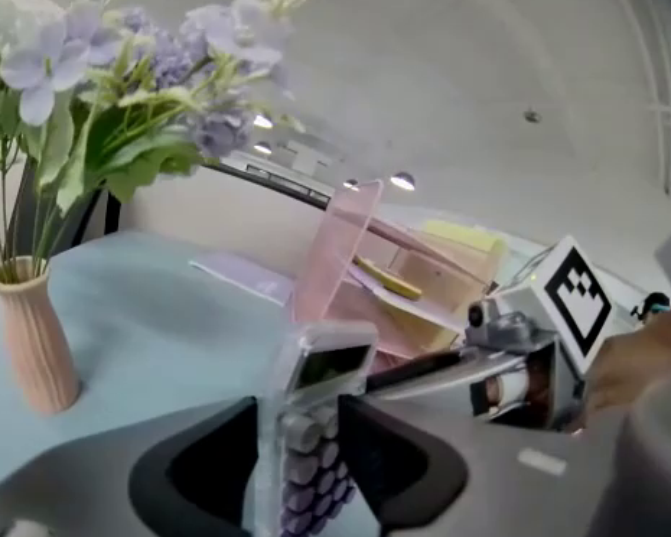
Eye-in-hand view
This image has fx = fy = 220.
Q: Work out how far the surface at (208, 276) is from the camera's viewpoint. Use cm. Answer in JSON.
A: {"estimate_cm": 44.0}
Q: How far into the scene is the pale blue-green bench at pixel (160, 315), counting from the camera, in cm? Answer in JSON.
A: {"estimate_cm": 26.0}
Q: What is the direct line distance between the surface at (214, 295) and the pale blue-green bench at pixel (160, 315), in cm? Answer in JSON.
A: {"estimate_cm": 12.8}
